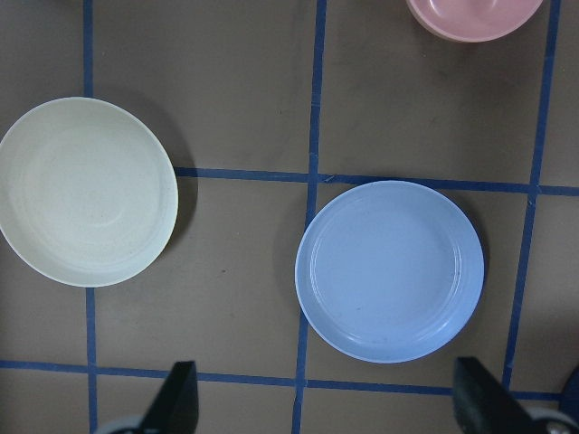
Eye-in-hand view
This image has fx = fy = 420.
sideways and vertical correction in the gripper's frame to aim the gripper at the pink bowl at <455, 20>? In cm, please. 15.1 centimeters to the right and 22.9 centimeters up
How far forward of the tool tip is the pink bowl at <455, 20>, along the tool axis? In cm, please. 28.8 centimeters
